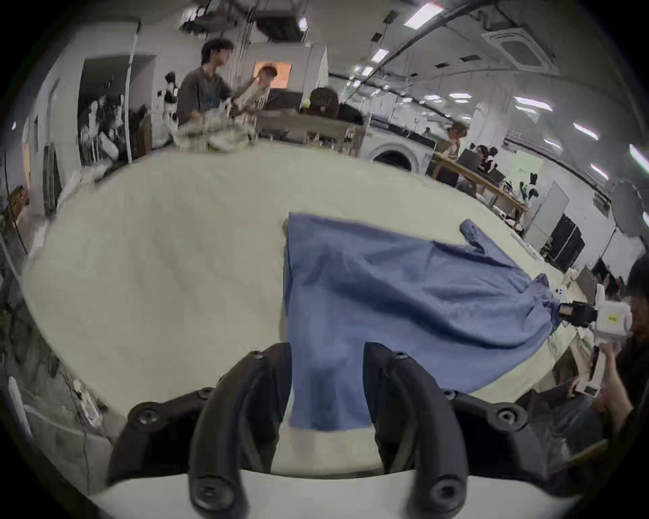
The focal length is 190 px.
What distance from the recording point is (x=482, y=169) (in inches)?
58.51

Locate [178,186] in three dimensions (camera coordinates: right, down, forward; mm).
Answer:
(-321, -162, 325)

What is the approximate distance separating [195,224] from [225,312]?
16.5 cm

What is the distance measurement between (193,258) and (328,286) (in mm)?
169

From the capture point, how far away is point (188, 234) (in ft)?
0.754

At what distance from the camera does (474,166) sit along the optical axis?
1.493m

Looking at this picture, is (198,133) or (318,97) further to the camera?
(318,97)

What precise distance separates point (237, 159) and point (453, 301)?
66.5cm

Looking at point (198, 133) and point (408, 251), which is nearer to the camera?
point (408, 251)

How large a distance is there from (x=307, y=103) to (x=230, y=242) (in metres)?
1.390

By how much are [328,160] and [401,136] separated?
0.905 m

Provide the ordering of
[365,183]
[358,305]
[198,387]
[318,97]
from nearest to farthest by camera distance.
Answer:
1. [198,387]
2. [358,305]
3. [365,183]
4. [318,97]

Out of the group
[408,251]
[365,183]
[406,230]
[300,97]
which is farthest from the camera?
[300,97]

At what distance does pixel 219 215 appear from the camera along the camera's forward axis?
0.907ft

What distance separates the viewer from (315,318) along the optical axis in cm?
18.0

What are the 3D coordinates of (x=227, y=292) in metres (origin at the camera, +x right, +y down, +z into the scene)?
(-0.102, 0.034, 0.185)

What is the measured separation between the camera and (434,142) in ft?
3.912

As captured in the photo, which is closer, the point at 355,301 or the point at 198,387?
the point at 198,387

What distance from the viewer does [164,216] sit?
245mm

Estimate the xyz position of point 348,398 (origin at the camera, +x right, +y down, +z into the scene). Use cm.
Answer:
(1.9, 11.3, 13.0)

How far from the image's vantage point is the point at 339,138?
1.420 meters

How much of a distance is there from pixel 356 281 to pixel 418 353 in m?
0.106

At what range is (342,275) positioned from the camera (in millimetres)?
216
